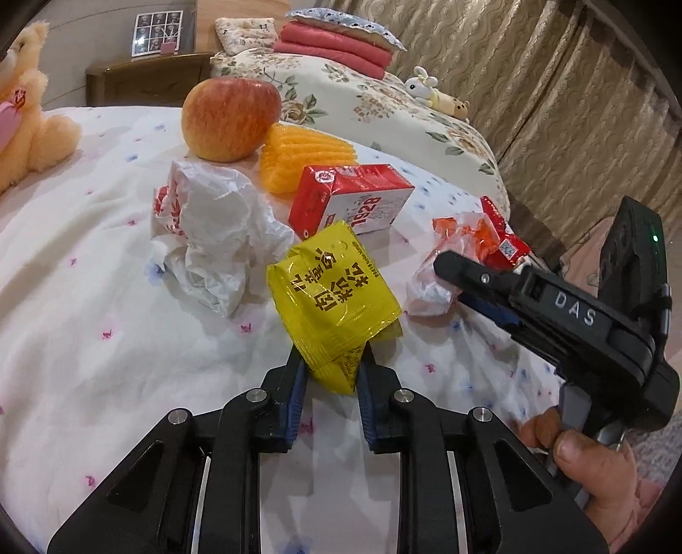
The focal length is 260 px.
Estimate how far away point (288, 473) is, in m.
0.088
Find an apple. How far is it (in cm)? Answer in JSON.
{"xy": [230, 119], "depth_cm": 16.4}
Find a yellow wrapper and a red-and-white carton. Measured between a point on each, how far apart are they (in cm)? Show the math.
Yellow wrapper: at (333, 298), depth ≈ 10.4 cm
Red-and-white carton: at (350, 200), depth ≈ 15.6 cm
Gap across the image ≈ 5.7 cm
Depth gap = 15.6 - 10.4 = 5.2 cm
Distance = sqrt(gap across the image^2 + depth gap^2) = sqrt(5.7^2 + 5.2^2) = 7.7 cm
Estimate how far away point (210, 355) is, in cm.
10.9
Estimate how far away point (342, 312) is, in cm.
10.3
